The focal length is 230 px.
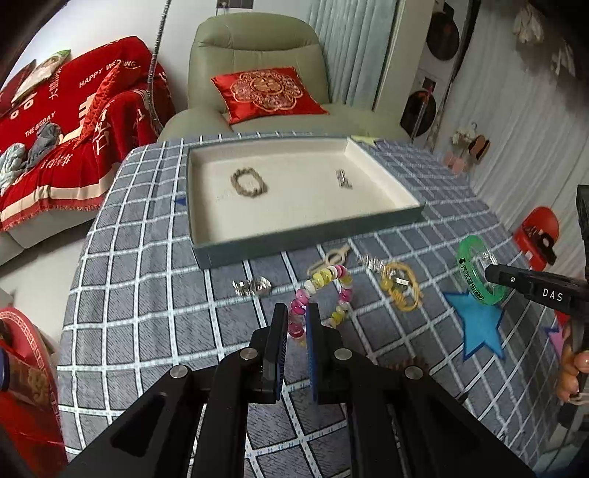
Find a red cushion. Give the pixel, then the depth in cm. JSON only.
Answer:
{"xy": [269, 92], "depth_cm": 76.8}

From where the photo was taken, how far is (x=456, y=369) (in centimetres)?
16.5

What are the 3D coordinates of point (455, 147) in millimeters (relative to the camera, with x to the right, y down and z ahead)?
(1605, -1051, 1704)

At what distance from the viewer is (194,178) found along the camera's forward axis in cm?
28.9

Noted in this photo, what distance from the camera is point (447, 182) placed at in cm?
42.8

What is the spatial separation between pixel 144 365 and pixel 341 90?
4.821 feet

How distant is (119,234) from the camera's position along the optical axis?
0.21m

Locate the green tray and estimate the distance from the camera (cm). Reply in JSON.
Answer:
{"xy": [306, 241], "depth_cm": 23.2}

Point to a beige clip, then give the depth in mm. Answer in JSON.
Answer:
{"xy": [328, 257], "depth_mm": 231}

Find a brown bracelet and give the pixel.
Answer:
(249, 182)

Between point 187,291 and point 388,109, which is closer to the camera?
point 187,291

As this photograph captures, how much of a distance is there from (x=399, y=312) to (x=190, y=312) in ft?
0.64

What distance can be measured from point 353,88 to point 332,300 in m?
1.30

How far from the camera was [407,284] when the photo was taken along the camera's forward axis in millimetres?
225

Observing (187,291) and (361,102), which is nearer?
(187,291)

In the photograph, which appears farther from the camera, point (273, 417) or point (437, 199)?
point (437, 199)

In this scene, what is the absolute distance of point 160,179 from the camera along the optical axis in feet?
0.96

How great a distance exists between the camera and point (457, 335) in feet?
0.63

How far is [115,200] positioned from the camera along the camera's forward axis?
24.4 centimetres

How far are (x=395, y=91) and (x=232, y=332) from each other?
147.9 cm

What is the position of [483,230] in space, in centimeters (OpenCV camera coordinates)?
(36.7, -4.2, 33.3)
